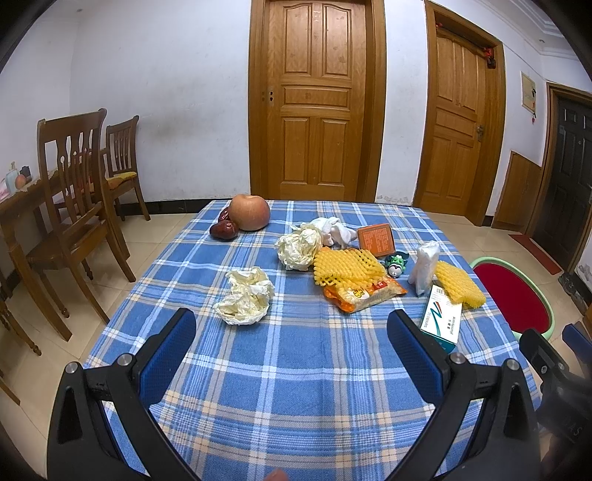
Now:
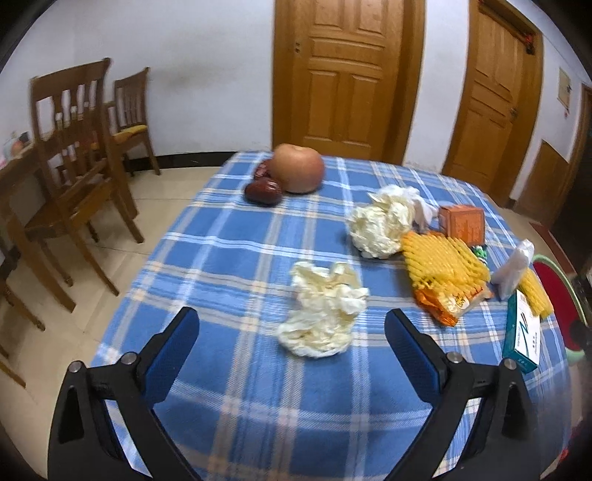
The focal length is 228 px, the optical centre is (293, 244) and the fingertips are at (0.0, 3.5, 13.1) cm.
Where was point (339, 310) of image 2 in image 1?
[250, 293]
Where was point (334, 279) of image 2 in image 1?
[252, 278]
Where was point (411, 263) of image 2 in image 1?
[315, 269]
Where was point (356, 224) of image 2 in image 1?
[280, 247]
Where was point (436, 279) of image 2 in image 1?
[335, 279]
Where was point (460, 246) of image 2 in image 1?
[364, 255]
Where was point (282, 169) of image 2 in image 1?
[235, 213]
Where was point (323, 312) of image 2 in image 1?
[240, 294]
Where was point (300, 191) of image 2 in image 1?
[251, 229]
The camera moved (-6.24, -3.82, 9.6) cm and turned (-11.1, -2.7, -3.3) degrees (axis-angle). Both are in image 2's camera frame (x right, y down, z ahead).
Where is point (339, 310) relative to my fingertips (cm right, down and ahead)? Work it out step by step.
Same point in image 1: (250, 293)
Lens distortion: small
Corrected for the turn = (250, 293) rotated by (11.1, 2.7, 3.3) degrees = (260, 246)
Disparity in x = 260 − 339 = -79 px
Pixels from centre = 260 − 293 = -33 px
Depth = (focal length × move right − pixels from centre × move ahead) / disparity = (228 × (-6.24) − (-33) × 9.6) / (-79) = (-1422.72 − (-316.8)) / (-79) = -1105.92 / (-79) = 14.0 cm
Right of the camera ≈ 2.9 cm
Down from the camera ≈ 4.2 cm
Offset = (right, down, depth) − fingertips = (2.9, 4.2, 14.0) − (0.0, 3.5, 13.1) = (2.9, 0.7, 0.9) cm
Would closing now pinch that exact spot? maybe
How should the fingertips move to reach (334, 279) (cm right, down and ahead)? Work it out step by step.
Same point in image 1: (252, 278)
Lens distortion: small
Corrected for the turn = (252, 278) rotated by (11.1, 2.7, 3.3) degrees = (263, 231)
Disparity in x = 263 − 334 = -71 px
Pixels from centre = 263 − 293 = -30 px
Depth = (focal length × move right − pixels from centre × move ahead) / disparity = (228 × (-6.24) − (-30) × 9.6) / (-71) = (-1422.72 − (-288)) / (-71) = -1134.72 / (-71) = 16.0 cm
Right of the camera = (x − centre x) × depth / focal length = (334 − 293) × 16.0 / 228 = 2.9 cm
Down from the camera = (y − centre y) × depth / focal length = (279 − 244) × 16.0 / 228 = 2.5 cm
Offset = (right, down, depth) − fingertips = (2.9, 2.5, 16.0) − (0.0, 3.5, 13.1) = (2.9, -1.0, 2.9) cm
Would closing now pinch that exact spot? no
